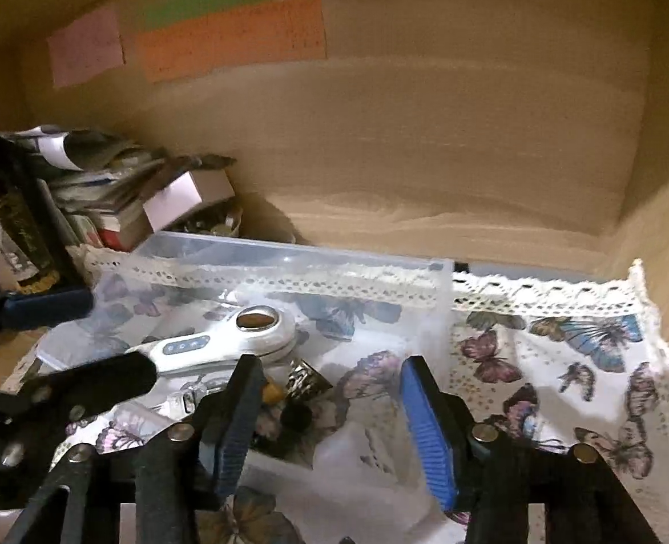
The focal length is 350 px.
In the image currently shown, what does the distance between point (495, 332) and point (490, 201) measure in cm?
13.7

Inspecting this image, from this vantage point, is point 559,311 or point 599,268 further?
point 599,268

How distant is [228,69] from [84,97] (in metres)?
0.227

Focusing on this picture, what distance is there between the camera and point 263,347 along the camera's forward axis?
0.779ft

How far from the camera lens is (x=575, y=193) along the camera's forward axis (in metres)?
0.294

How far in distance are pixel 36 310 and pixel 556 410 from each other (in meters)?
0.331

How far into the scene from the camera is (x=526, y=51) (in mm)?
231

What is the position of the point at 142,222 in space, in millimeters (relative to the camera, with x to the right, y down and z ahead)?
(-206, -54, 338)

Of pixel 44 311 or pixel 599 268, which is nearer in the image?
pixel 44 311

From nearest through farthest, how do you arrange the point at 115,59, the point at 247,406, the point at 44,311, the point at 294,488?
the point at 247,406, the point at 44,311, the point at 294,488, the point at 115,59

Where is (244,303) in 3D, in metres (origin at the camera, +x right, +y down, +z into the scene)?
(-0.084, 0.030, 0.321)

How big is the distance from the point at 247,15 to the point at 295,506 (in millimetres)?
394

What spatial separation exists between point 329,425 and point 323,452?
21mm

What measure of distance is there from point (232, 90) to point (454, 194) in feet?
0.811

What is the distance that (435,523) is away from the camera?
158mm

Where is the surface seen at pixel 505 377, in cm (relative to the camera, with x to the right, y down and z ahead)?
(12.9, 7.8, 23.5)

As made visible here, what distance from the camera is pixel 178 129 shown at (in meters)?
0.349

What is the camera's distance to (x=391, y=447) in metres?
0.202

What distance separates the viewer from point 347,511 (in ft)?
0.556

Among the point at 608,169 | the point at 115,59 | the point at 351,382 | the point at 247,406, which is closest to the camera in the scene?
the point at 247,406

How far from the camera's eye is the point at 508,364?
9.58 inches

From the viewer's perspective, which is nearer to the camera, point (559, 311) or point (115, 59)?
point (559, 311)

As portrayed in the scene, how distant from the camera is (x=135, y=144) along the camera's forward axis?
36.7 cm
